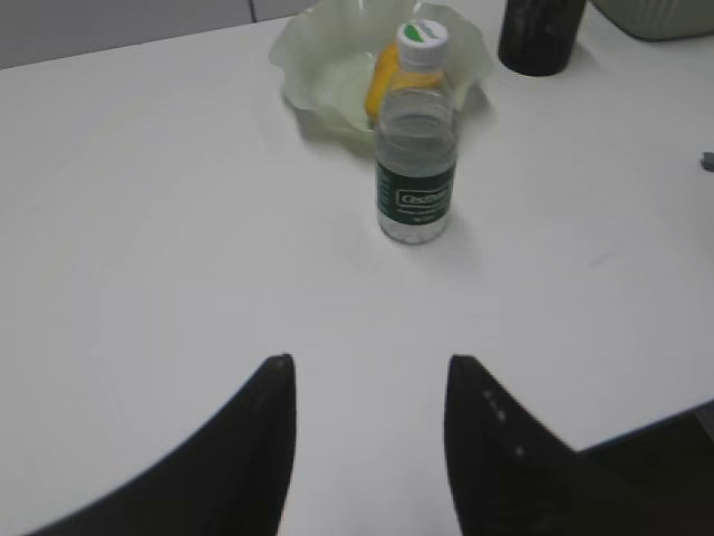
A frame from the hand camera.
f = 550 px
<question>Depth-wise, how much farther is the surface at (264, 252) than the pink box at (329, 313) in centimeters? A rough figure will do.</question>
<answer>I can't tell, because I don't see any pink box.</answer>
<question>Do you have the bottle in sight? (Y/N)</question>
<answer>Y</answer>
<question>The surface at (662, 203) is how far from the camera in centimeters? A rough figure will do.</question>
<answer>~47 cm</answer>
